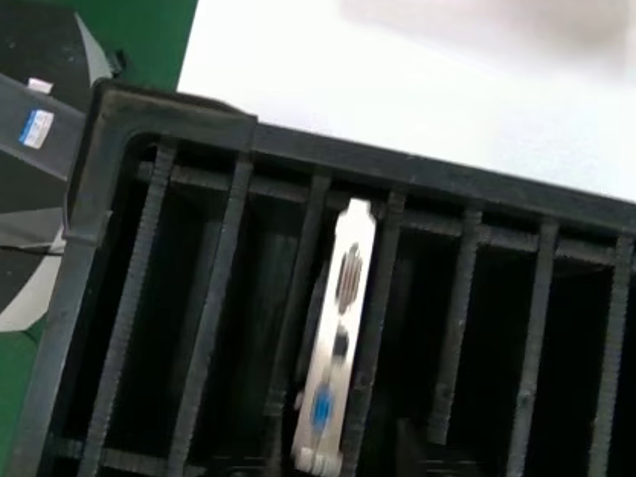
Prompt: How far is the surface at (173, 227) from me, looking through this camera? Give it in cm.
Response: 32.0

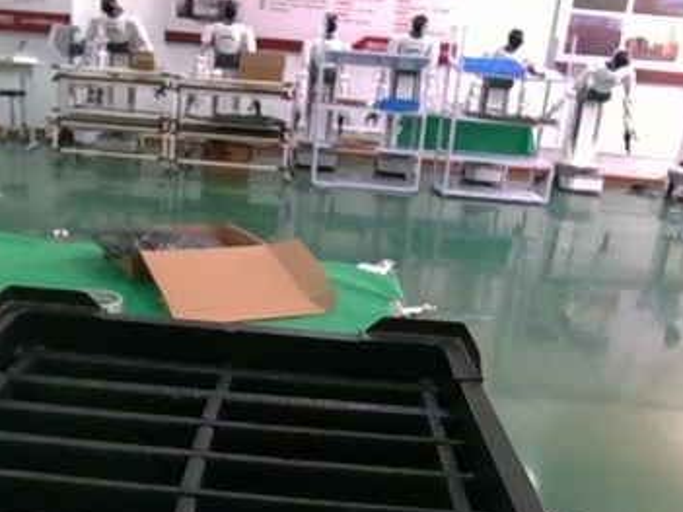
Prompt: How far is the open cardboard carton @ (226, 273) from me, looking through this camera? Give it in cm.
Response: 120.4

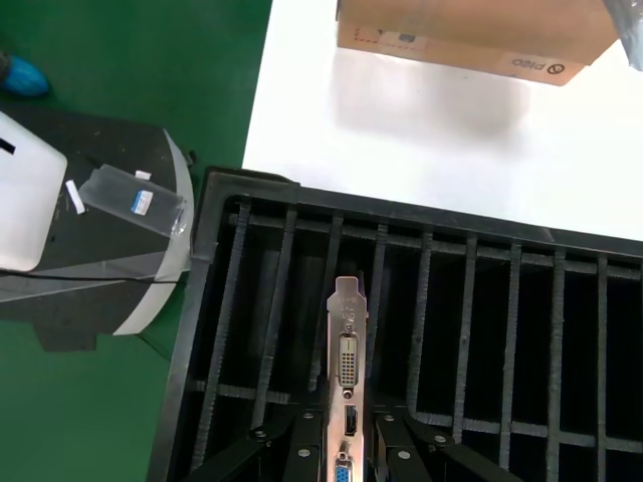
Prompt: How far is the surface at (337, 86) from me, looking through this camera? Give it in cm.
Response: 50.1

